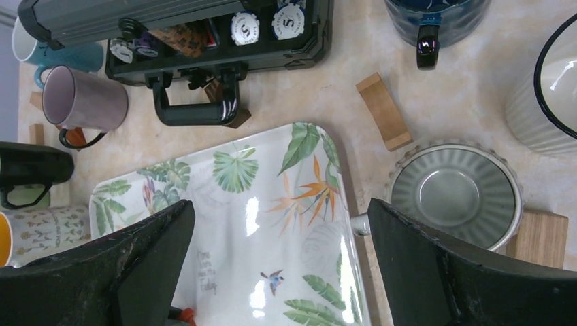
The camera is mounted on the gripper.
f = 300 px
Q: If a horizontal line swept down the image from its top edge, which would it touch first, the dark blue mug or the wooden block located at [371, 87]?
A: the dark blue mug
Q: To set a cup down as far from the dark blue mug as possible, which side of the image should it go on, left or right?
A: left
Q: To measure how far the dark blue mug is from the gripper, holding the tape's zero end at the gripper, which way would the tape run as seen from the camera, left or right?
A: right
